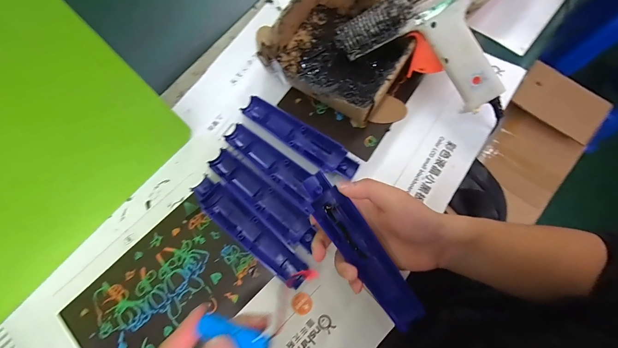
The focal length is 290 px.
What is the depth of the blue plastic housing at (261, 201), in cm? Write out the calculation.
Endpoints: (209, 161), (311, 252)
Real span ~ 16.4 cm
Span in pixels = sqrt((311 - 209)**2 + (252 - 161)**2) = 137 px
Depth = focal length * real span / span in pixels = 290 * 16.4 / 137 = 34.7 cm
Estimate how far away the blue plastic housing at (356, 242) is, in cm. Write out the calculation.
Endpoints: (308, 177), (417, 321)
Real span ~ 18.0 cm
Span in pixels = sqrt((417 - 308)**2 + (321 - 177)**2) = 181 px
Depth = focal length * real span / span in pixels = 290 * 18.0 / 181 = 28.8 cm
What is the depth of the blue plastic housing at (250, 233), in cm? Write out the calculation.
Endpoints: (197, 185), (303, 281)
Real span ~ 16.9 cm
Span in pixels = sqrt((303 - 197)**2 + (281 - 185)**2) = 143 px
Depth = focal length * real span / span in pixels = 290 * 16.9 / 143 = 34.3 cm
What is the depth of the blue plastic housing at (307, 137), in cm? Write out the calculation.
Endpoints: (249, 102), (355, 173)
Real span ~ 16.3 cm
Span in pixels = sqrt((355 - 249)**2 + (173 - 102)**2) = 128 px
Depth = focal length * real span / span in pixels = 290 * 16.3 / 128 = 36.9 cm
